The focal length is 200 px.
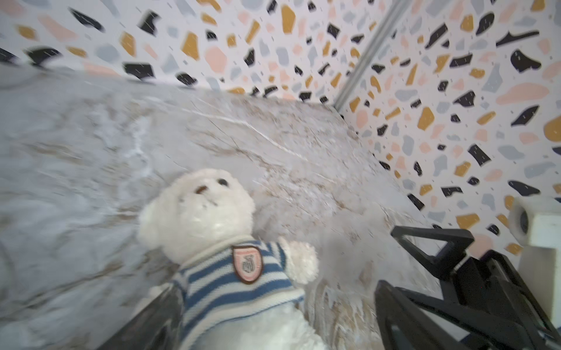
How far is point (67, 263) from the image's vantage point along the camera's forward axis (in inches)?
8.50

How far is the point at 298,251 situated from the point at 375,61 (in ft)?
2.389

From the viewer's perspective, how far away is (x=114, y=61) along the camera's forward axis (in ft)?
1.377

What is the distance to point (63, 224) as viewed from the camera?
235mm

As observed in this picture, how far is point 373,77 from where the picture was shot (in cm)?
69.6

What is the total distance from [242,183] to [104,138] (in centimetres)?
23.2

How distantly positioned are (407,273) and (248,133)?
0.440 m

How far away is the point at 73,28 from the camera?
36.1 cm

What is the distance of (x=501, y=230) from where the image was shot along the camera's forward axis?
491 millimetres

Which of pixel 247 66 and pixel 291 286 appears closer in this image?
pixel 291 286

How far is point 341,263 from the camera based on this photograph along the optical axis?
35.1cm

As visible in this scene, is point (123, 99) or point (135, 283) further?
point (123, 99)

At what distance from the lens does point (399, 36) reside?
0.618 meters

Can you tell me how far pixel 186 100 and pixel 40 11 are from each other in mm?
241

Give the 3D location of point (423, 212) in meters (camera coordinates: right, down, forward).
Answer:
(0.460, 0.082, 0.616)

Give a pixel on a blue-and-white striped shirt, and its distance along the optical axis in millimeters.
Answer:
(224, 284), 181 millimeters

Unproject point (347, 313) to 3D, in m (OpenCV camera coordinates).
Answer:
(0.109, 0.186, 0.302)

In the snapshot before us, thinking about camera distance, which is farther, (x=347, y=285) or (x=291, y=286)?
(x=347, y=285)
